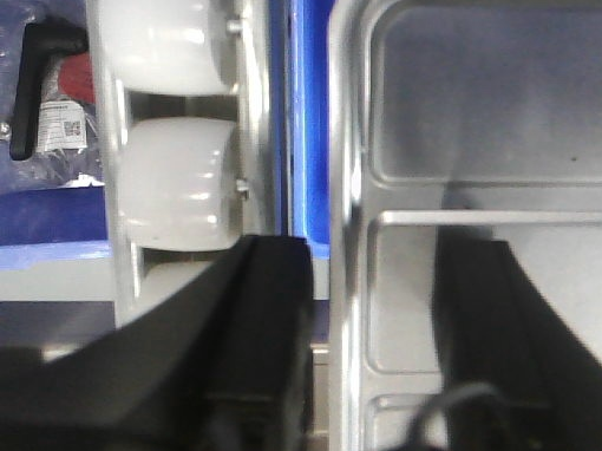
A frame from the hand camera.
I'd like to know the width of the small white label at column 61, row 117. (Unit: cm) ~4.6cm
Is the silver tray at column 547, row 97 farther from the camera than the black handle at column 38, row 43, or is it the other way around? The black handle
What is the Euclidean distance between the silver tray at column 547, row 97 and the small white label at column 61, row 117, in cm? ~58.1cm
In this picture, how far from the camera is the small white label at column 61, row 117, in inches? ~23.1in
